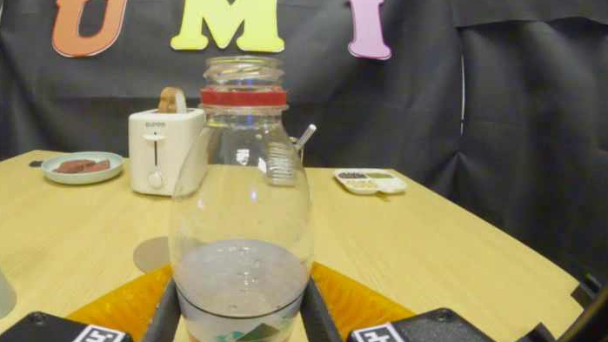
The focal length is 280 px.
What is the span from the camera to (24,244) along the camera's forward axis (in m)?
0.223

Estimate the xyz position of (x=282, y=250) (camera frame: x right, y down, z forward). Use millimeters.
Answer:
(-7, 32, 97)

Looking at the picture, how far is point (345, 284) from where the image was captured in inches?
4.67

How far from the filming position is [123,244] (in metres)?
0.294

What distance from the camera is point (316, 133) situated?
87.2 cm

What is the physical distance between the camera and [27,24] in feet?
1.696

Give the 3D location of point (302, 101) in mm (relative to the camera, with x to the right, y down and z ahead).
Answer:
(0, -237, 833)

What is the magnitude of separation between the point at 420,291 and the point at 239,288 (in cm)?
27.6

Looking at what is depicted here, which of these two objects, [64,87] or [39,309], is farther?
[64,87]

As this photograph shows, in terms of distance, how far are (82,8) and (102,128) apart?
52.0 centimetres

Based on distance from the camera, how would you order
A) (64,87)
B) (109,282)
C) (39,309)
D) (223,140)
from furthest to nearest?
(64,87) > (109,282) > (39,309) > (223,140)

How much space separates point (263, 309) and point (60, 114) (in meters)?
0.966

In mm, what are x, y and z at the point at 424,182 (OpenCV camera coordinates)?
(471, 55, 1034)

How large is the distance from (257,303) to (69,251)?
0.308 m

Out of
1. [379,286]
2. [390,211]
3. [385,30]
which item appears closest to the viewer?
[379,286]

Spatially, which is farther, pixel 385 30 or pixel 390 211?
pixel 385 30

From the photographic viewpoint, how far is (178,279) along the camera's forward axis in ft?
0.322

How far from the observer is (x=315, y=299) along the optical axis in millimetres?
108

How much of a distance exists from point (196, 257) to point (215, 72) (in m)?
0.075

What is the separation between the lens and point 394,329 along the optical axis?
3.04 inches

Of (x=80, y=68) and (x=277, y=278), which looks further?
(x=80, y=68)

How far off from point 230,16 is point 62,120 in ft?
2.200

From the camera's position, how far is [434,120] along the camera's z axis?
979 millimetres
